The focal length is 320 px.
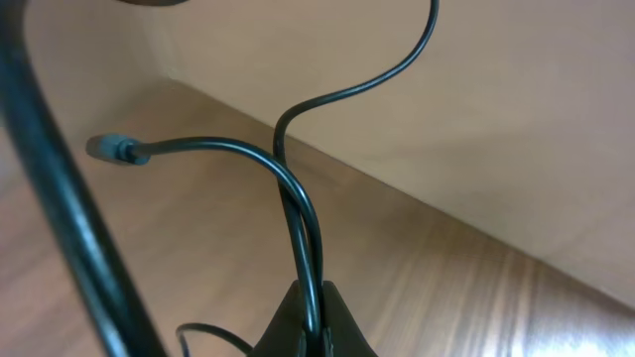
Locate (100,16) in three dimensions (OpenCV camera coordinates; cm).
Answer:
(-30.4, -23.0, 45.3)

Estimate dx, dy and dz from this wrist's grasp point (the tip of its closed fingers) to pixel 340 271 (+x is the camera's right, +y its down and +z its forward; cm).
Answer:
(3.2, 7.7, 29.1)

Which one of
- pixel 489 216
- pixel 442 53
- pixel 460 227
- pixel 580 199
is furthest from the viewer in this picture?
pixel 460 227

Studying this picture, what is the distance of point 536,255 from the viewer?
402mm

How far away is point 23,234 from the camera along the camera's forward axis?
400mm

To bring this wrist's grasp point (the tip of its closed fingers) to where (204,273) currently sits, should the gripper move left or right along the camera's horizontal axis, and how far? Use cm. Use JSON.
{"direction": "left", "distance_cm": 12.9}

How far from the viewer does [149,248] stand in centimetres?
39.5

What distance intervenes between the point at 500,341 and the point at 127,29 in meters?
0.66

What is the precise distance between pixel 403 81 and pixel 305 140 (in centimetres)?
20.2

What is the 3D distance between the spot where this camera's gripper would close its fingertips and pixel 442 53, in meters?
0.27

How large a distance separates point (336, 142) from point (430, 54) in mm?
192

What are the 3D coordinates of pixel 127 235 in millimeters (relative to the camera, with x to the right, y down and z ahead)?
(-236, 73, 404)

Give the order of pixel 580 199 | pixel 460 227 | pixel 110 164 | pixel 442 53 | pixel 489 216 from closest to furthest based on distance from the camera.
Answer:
1. pixel 442 53
2. pixel 580 199
3. pixel 489 216
4. pixel 460 227
5. pixel 110 164

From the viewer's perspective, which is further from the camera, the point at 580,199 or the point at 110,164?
the point at 110,164

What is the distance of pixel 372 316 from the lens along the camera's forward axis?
356mm

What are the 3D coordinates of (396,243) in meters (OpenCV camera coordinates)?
(0.104, 0.084, 0.410)

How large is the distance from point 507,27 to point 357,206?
0.26 metres

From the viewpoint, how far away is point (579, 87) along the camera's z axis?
25.4cm

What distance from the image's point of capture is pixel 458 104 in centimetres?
32.0

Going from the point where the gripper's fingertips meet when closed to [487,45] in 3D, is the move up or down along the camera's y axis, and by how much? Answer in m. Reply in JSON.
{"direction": "up", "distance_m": 0.146}

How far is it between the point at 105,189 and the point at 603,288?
2.121 feet

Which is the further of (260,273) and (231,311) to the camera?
(260,273)

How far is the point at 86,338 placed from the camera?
334 mm

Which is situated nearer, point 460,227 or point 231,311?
point 231,311

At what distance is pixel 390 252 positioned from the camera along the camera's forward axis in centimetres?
40.3

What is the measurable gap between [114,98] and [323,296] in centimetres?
58.0

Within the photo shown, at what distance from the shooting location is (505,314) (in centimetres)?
36.3
